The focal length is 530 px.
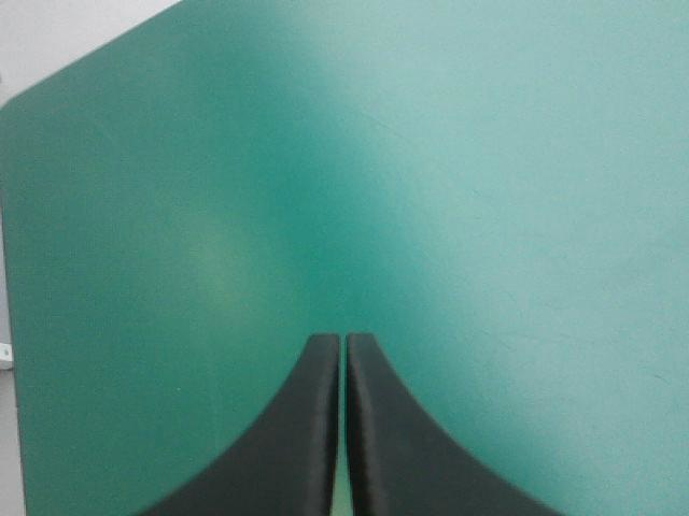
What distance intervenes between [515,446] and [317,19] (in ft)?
1.432

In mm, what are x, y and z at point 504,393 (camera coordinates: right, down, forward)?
(115, 114, 374)

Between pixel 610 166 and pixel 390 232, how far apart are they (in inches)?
6.91

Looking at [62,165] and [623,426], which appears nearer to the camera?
[623,426]

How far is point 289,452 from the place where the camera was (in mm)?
72

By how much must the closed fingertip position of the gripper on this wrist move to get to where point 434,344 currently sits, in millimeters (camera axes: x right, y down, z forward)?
(69, 54, 281)

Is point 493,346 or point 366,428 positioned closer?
point 366,428

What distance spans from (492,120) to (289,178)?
0.187 meters

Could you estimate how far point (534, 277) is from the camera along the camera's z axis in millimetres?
396

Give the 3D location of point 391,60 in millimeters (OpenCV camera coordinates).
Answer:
(49, -163, 507)

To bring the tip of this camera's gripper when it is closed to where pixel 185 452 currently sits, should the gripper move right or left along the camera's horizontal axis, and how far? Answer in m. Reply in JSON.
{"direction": "left", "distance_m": 0.126}

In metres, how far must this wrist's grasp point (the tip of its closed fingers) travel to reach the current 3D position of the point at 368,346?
0.014

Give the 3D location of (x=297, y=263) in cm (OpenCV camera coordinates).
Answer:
(-3.7, 2.8, 46.1)

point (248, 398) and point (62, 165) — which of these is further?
point (62, 165)

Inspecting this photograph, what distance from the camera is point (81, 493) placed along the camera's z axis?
1.466 feet

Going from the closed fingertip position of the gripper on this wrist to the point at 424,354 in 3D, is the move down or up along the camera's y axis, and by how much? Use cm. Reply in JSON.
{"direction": "down", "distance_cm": 6.1}

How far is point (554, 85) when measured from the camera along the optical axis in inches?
17.57

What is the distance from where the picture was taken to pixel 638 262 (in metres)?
0.379

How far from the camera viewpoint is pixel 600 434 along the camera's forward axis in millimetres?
348

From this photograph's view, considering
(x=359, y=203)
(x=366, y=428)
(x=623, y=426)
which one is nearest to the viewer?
(x=366, y=428)

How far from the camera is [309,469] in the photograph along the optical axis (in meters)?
0.068

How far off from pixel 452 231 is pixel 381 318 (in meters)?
0.090

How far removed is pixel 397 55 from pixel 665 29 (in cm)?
22.0

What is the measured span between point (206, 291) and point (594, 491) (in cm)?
33.2

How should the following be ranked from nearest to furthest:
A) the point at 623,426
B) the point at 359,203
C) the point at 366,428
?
1. the point at 366,428
2. the point at 623,426
3. the point at 359,203

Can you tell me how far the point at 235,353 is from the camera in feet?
1.474

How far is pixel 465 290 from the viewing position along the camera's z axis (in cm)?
40.8
